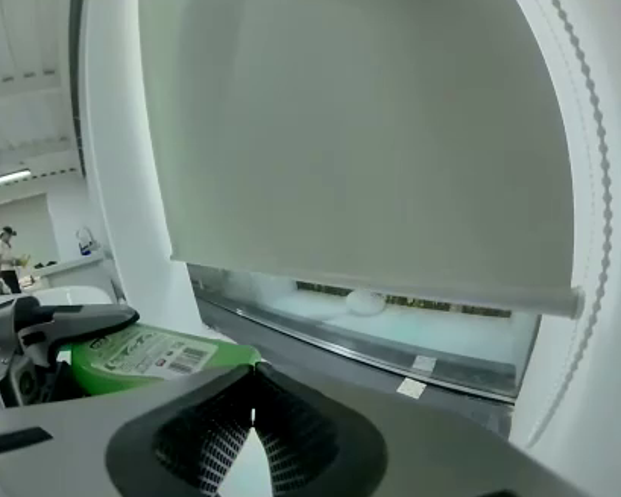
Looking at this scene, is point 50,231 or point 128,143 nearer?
point 128,143

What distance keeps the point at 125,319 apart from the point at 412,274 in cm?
26.0

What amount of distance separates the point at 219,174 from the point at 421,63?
32.0cm

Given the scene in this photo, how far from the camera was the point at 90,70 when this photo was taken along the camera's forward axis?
40.1 cm

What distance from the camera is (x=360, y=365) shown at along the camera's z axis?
0.47 metres

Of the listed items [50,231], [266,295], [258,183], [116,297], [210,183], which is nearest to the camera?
[258,183]

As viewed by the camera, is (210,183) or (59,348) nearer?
(59,348)

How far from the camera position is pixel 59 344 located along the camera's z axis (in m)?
0.11

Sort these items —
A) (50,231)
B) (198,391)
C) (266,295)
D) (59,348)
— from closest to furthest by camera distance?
(198,391) → (59,348) → (266,295) → (50,231)

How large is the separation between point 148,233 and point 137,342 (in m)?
0.60

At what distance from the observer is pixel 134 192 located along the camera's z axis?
559 millimetres

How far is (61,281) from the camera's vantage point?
94.2 cm

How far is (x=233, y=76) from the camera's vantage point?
27.2 cm

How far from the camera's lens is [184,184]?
0.47 m

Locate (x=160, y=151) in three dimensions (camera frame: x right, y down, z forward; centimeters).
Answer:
(-41.5, -28.6, 52.9)

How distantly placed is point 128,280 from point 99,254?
1.05 metres

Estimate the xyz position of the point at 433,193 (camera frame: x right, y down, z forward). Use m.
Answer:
(0.097, -0.041, 0.175)

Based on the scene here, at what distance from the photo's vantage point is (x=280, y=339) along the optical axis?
1.991 feet

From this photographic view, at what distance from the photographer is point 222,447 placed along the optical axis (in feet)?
0.24

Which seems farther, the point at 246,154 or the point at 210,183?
the point at 210,183

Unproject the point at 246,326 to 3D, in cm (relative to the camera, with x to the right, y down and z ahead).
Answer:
(-20.0, 25.5, 70.2)

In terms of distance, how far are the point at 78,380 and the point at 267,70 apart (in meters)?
0.38

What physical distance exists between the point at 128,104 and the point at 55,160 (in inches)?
196.28
